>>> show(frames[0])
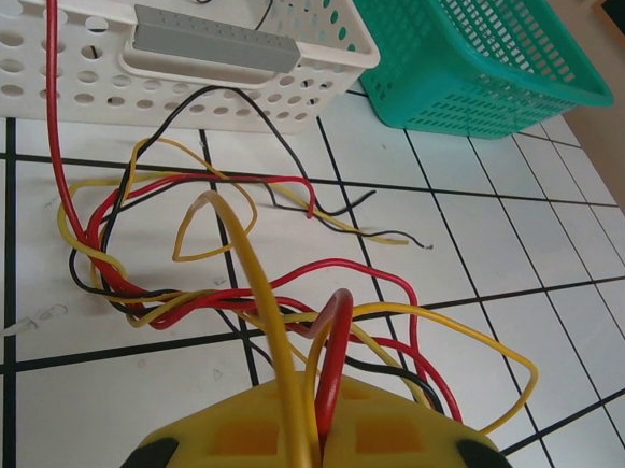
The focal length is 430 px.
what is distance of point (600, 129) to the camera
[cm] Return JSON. {"result_cm": 66.2}
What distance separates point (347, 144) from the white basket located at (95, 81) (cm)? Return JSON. {"result_cm": 19.1}
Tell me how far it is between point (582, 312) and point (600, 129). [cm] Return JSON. {"result_cm": 40.1}
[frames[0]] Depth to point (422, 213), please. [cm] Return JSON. {"result_cm": 34.6}
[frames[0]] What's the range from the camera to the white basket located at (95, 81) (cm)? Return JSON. {"result_cm": 19.9}
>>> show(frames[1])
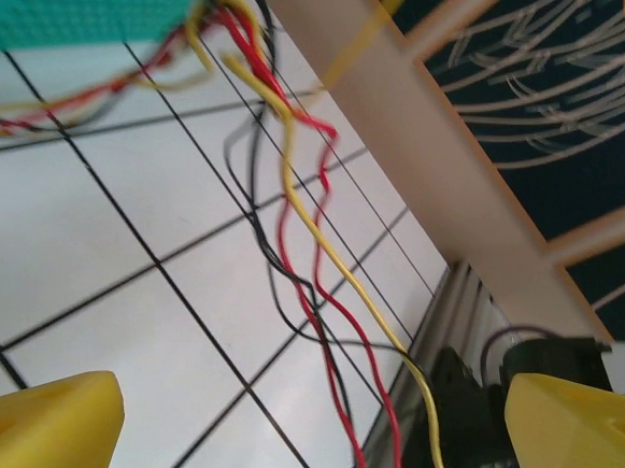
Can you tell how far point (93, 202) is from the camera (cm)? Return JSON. {"result_cm": 26.1}
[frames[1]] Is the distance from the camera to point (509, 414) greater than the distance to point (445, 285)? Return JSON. {"result": false}
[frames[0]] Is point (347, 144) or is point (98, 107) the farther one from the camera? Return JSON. {"result": "point (347, 144)"}
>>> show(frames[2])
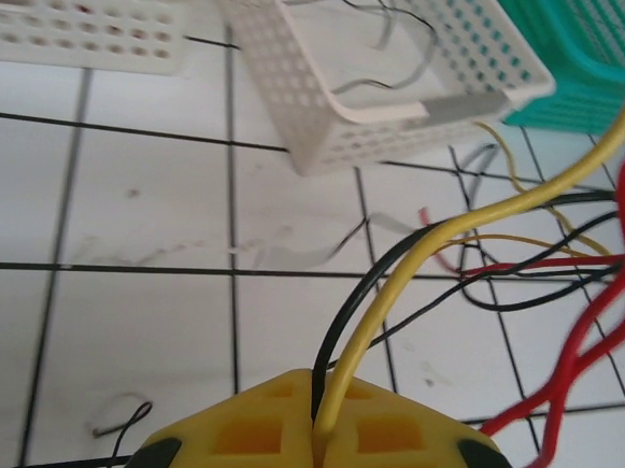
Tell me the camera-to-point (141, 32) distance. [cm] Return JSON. {"result_cm": 27.5}
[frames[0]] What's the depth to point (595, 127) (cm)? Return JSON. {"result_cm": 66.9}
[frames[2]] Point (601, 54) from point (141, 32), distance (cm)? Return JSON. {"result_cm": 54.1}
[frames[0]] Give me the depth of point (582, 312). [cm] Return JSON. {"result_cm": 40.3}
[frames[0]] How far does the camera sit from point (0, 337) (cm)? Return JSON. {"result_cm": 16.4}
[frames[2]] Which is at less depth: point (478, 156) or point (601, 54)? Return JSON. {"result": "point (478, 156)"}
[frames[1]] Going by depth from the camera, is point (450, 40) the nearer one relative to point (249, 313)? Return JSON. {"result": false}
